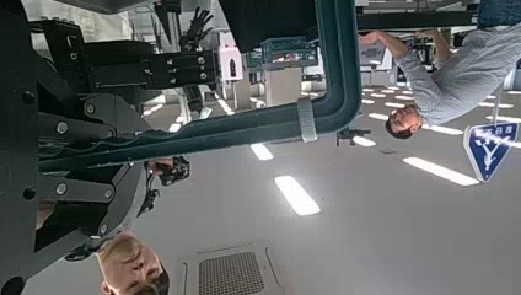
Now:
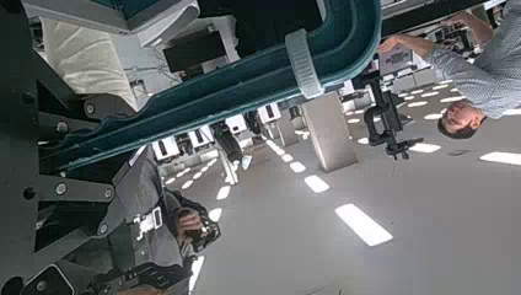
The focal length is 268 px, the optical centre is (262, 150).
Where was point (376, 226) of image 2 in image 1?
[308, 199]
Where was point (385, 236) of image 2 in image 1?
[314, 209]
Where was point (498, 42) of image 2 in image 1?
[453, 64]
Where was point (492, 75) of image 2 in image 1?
[441, 90]
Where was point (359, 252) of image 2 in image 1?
[289, 219]
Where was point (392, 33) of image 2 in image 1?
[376, 29]
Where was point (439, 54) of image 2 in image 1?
[409, 59]
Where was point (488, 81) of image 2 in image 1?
[437, 95]
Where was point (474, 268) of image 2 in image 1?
[376, 244]
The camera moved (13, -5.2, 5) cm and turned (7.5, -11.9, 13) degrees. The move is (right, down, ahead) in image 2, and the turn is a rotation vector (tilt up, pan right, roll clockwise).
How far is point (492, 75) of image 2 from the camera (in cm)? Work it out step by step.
In image 1: (441, 90)
Lens distortion: small
Corrected for the turn = (441, 90) rotated by (-7.5, 11.9, -13) degrees = (509, 68)
Shift in x = 509 - 492 = 17 px
Pixels from centre = 509 - 262 = 247 px
Depth = (focal length * move right - pixels from centre * move ahead) / shift = (268 * 13 - 247 * 5) / 17 = (3484 - 1235) / 17 = 2249 / 17 = 132.3 cm
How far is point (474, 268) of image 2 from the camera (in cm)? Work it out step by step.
In image 1: (376, 244)
Lens distortion: small
Corrected for the turn = (376, 244) rotated by (-7.5, 11.9, -13) degrees = (485, 260)
Shift in x = 485 - 474 = 11 px
Pixels from centre = 485 - 262 = 223 px
Depth = (focal length * move right - pixels from centre * move ahead) / shift = (268 * 13 - 223 * 5) / 11 = (3484 - 1115) / 11 = 2369 / 11 = 215.4 cm
